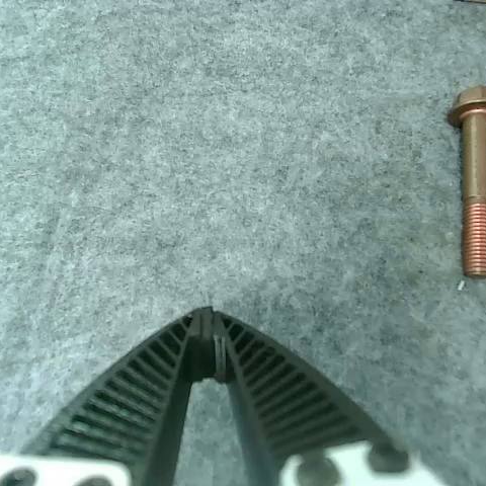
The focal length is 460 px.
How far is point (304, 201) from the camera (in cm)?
17.7
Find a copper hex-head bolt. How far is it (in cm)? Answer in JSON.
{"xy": [479, 108], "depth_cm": 18.0}
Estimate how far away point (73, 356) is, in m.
0.155
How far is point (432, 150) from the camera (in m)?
0.187
